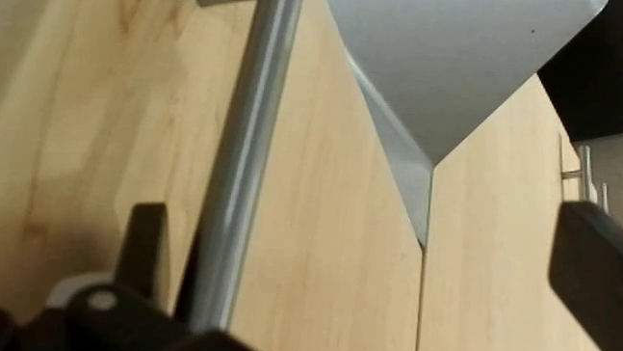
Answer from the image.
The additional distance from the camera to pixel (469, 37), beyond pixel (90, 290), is 33.8 centimeters.
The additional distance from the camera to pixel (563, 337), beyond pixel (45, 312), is 66.2 centimeters.
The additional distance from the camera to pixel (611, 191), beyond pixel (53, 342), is 124.7 centimeters.
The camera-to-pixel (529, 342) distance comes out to 67.5 centimeters.
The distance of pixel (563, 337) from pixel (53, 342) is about 74.7 centimeters.
